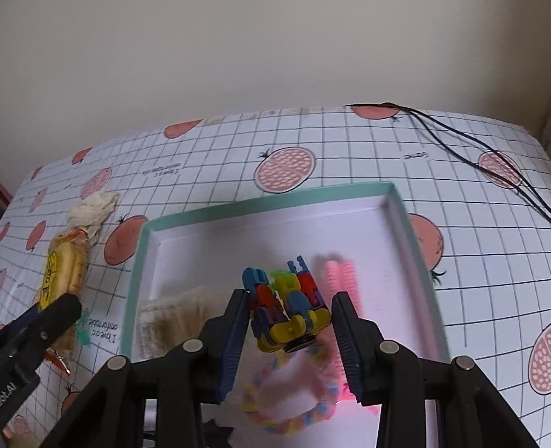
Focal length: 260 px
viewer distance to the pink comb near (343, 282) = 0.166 m
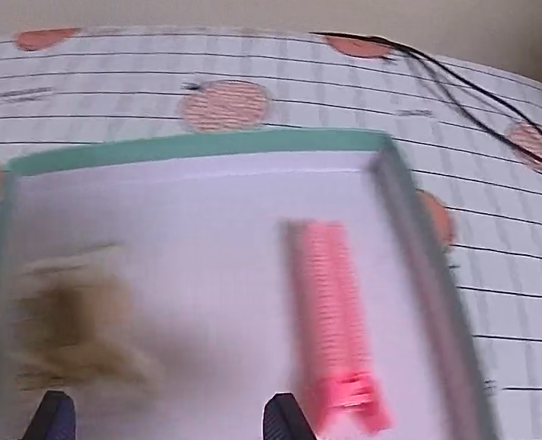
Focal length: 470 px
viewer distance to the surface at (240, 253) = 0.247 m
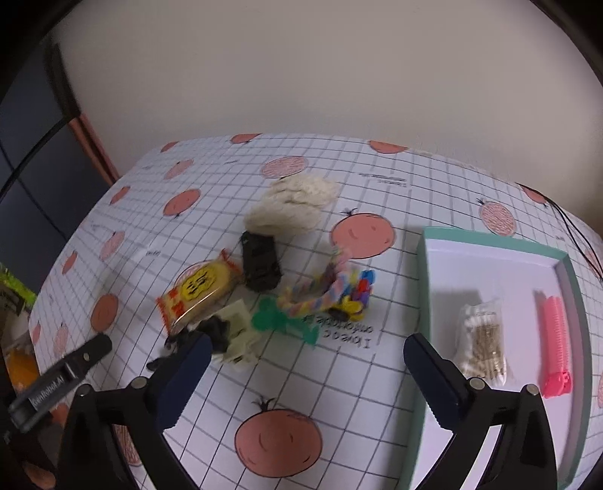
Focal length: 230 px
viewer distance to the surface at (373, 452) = 0.126 m
